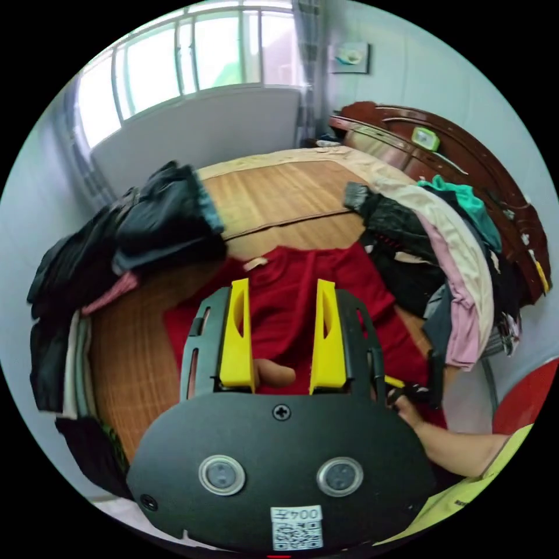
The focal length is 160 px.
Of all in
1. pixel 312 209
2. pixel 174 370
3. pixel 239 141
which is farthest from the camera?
pixel 239 141

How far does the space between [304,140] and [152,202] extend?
107.24 inches

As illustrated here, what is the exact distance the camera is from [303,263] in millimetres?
597

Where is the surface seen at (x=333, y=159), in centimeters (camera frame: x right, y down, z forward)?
(51.7, -126.9, 131.7)

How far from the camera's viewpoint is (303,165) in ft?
3.91

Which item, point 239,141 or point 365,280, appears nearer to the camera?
point 365,280

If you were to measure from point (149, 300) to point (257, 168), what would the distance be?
124.0cm

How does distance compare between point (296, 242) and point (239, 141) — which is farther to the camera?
point (239, 141)

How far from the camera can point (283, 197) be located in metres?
0.87

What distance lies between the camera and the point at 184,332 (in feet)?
1.50

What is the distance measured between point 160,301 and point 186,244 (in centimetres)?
24.8

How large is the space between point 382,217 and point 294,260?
1.506ft

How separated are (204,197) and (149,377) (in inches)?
28.63

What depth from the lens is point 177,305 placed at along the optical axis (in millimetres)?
505

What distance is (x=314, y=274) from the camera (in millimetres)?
564

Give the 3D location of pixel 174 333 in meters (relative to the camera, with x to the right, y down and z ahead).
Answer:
(-0.353, 0.158, 0.456)

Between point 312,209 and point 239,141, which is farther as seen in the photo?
point 239,141

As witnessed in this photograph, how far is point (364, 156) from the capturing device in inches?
50.30

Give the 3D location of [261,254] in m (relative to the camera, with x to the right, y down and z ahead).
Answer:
(-0.084, -0.121, 0.641)

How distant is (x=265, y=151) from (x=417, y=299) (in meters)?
2.79

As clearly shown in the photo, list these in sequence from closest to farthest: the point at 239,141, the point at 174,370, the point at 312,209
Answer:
1. the point at 174,370
2. the point at 312,209
3. the point at 239,141

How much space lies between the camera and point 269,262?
601 millimetres

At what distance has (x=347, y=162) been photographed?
1283mm
